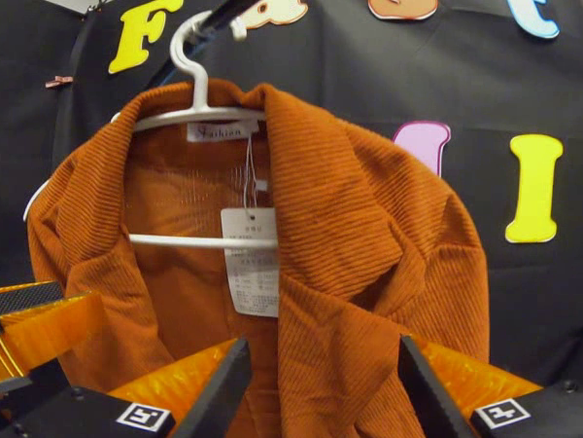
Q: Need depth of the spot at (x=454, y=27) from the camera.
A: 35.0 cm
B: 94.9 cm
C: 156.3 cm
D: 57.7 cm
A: D: 57.7 cm
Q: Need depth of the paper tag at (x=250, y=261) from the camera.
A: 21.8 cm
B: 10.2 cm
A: A: 21.8 cm
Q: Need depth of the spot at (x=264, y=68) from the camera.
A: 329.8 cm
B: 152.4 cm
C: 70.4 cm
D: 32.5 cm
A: C: 70.4 cm
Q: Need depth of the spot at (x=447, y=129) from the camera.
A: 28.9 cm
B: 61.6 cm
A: B: 61.6 cm
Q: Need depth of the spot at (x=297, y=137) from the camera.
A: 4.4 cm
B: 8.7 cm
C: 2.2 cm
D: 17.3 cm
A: D: 17.3 cm
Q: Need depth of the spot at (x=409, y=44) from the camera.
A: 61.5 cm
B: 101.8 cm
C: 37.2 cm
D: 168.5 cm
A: A: 61.5 cm
